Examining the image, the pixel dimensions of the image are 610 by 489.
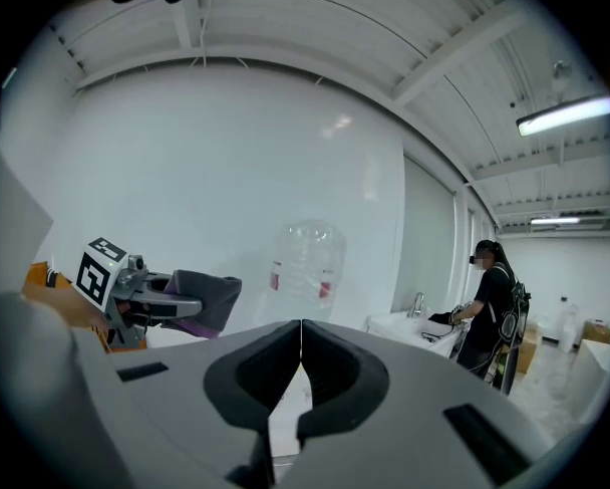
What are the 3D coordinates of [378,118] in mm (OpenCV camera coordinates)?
(730, -1249, 1155)

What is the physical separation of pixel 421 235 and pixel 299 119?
170.7cm

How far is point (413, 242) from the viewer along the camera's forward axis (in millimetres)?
1433

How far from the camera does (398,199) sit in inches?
45.93

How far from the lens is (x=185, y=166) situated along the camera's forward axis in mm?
724

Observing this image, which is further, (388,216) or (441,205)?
(441,205)

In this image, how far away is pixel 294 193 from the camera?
35.84 inches

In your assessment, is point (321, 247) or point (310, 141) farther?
point (310, 141)

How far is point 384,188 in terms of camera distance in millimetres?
1120

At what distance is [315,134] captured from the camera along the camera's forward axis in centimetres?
96.0

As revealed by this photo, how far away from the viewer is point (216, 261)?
777 millimetres

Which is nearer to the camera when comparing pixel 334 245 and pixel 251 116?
pixel 334 245

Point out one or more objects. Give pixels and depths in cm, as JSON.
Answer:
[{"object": "bottle", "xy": [304, 268], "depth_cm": 50.2}]

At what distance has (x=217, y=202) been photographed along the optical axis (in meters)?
0.785

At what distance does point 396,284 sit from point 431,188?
1.429 m

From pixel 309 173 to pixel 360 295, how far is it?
36.31 inches

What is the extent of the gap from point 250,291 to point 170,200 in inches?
28.68

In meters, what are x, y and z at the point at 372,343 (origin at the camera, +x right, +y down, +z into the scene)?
(0.036, 0.053, 0.069)
